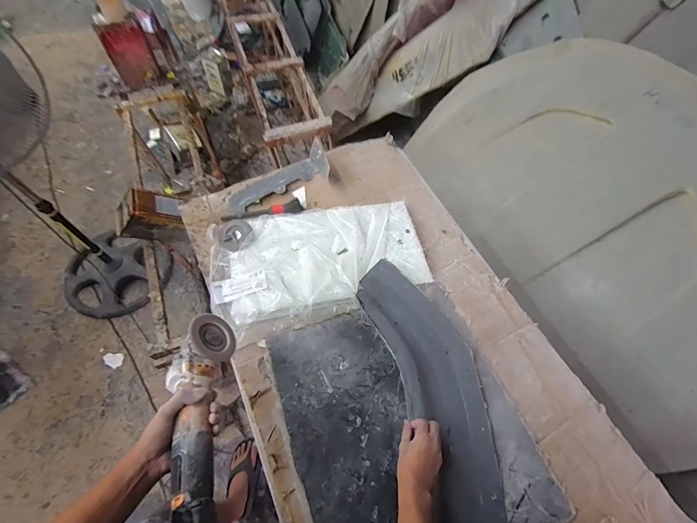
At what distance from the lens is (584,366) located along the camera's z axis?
3.990ft

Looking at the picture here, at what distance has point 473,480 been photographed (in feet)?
2.224

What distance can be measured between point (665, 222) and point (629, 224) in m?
0.087

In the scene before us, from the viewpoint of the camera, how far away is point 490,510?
656 millimetres

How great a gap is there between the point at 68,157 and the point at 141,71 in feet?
3.771

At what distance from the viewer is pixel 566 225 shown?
4.080 feet

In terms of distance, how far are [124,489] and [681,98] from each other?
1740mm

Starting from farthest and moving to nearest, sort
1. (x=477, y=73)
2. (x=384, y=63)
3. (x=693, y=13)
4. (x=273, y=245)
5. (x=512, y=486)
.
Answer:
(x=384, y=63), (x=477, y=73), (x=693, y=13), (x=273, y=245), (x=512, y=486)

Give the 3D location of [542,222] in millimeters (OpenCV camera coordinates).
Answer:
(759, -153, 1303)

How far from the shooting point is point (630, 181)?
1113 mm

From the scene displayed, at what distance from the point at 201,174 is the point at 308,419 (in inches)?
40.12

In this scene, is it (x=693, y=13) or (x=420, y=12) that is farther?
(x=420, y=12)

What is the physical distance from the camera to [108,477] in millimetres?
443

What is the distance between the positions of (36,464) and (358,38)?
2.972m

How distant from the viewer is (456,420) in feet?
2.379

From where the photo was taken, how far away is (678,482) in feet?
3.704

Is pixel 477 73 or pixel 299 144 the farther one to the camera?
pixel 299 144

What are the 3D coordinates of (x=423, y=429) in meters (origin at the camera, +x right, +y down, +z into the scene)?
(0.140, 0.315, 0.624)

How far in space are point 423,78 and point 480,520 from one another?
1.920m

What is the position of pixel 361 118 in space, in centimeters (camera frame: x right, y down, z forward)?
(8.1, -89.1, 207.7)

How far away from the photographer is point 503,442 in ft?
2.346

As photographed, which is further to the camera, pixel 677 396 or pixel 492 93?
pixel 492 93

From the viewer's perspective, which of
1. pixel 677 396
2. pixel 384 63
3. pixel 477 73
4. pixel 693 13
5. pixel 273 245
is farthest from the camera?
pixel 384 63
